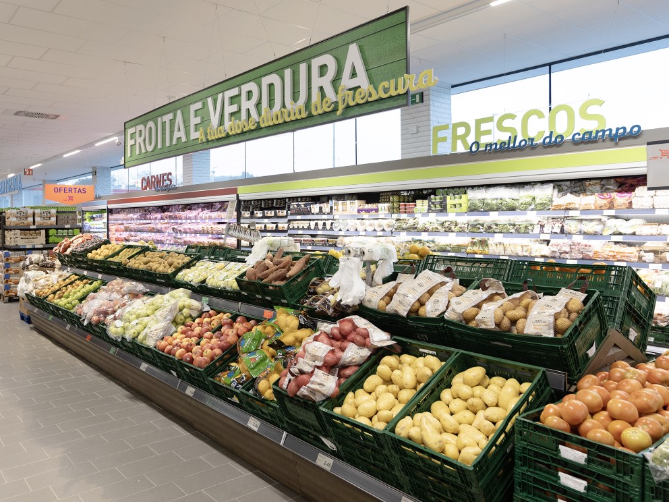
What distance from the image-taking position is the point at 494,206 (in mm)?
5767

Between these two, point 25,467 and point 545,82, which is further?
point 545,82

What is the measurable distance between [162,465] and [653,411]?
271cm

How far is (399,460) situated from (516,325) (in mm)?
785

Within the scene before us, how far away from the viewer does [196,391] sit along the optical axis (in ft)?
11.9

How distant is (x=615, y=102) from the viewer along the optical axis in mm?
7253

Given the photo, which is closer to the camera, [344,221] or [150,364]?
[150,364]

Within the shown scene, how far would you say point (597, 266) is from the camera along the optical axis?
105 inches

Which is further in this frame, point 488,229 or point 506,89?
point 506,89

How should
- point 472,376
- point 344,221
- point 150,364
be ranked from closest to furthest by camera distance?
1. point 472,376
2. point 150,364
3. point 344,221

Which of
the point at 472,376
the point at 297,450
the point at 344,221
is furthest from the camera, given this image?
the point at 344,221

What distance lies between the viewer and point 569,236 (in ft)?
17.5

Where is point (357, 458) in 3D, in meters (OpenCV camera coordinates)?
(0.11, 0.97, 2.35)

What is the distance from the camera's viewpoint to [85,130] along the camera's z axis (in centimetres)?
1252

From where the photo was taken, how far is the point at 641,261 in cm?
478

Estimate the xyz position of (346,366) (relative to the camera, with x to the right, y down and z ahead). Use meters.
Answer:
(0.06, 0.60, 2.63)

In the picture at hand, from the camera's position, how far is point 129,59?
749 centimetres

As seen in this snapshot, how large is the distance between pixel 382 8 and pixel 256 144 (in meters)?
7.38

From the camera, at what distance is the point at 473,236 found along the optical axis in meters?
6.10

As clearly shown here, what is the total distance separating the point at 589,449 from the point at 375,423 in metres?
0.87

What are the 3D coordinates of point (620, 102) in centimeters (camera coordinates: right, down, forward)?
(404, -211, 732)

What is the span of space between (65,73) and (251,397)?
24.2 feet

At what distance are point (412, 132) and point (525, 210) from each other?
420 cm
